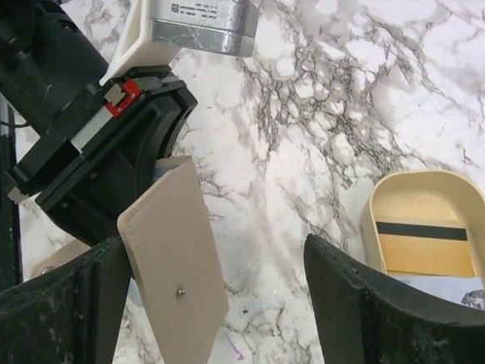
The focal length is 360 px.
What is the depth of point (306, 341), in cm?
32.1
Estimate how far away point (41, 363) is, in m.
0.079
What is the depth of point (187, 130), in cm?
42.8
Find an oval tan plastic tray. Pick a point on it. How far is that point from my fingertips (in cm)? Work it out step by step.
Where the fingertips would meet: at (216, 243), depth ≈ 14.9 cm
Oval tan plastic tray: at (428, 224), depth ≈ 34.5 cm
Forward = object depth − fingertip depth = 34.5 − 14.9 = 19.6 cm
Right of the fingertips ≈ 19.7 cm
Down from the fingertips ≈ 0.7 cm
Straight-line distance = √(forward² + right² + down²) = √(19.6² + 19.7² + 0.7²) = 27.8 cm
